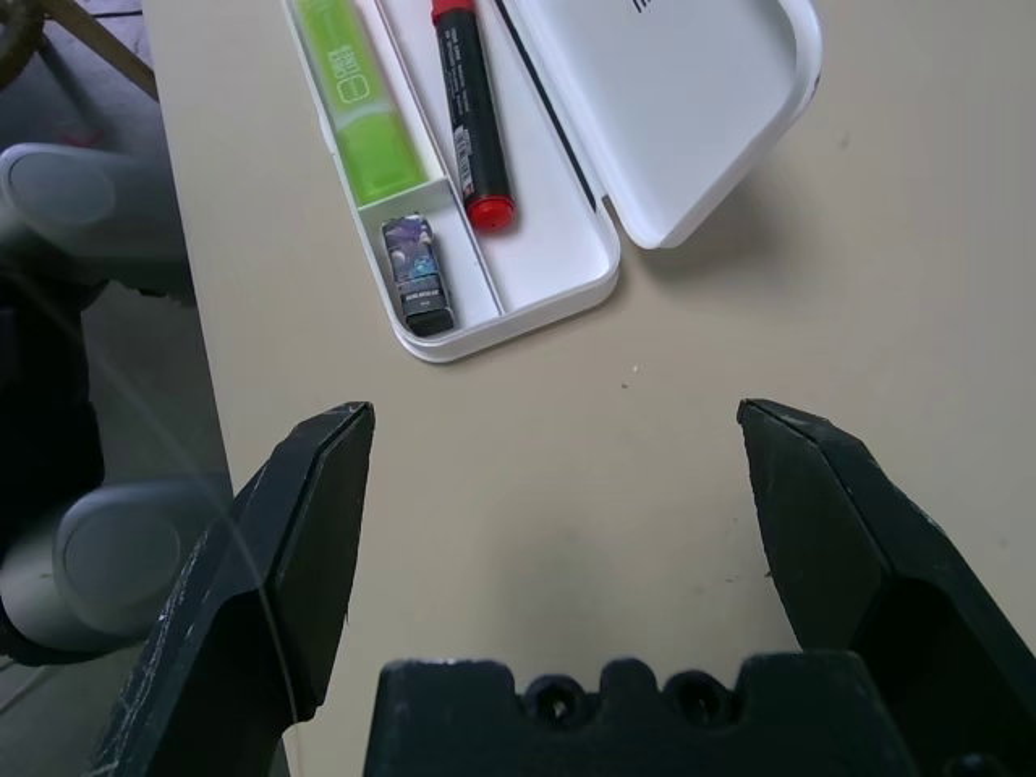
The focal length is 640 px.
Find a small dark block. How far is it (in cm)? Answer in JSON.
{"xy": [416, 272], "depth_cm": 22.7}
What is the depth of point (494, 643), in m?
0.21
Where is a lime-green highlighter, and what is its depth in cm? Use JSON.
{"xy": [360, 114], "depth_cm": 24.8}
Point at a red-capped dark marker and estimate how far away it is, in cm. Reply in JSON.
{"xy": [471, 110], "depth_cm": 24.2}
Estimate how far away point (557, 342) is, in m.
0.23
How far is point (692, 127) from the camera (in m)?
0.20
